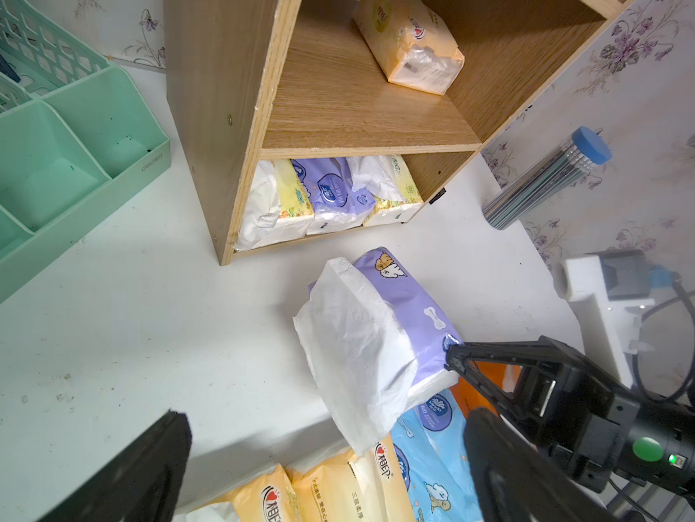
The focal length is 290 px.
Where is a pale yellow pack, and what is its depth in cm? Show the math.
Location: (408, 37)
Endpoints: (377, 61), (444, 22)
Span in pixels = sqrt((444 - 377)^2 + (61 - 22)^2) = 78 px
Actual span ≈ 9.1 cm
Distance = focal length * actual span / span in pixels = 290 * 9.1 / 78 = 33.8 cm
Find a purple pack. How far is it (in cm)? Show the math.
Location: (431, 332)
Endpoints: (379, 247), (441, 369)
Span in pixels = sqrt((441 - 379)^2 + (369 - 247)^2) = 137 px
Actual span ≈ 12.9 cm
Distance = focal length * actual span / span in pixels = 290 * 12.9 / 137 = 27.3 cm
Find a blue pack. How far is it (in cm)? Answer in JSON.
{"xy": [437, 497], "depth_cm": 28.3}
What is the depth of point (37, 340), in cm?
25.1
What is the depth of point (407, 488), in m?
0.275
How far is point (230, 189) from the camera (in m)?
0.253
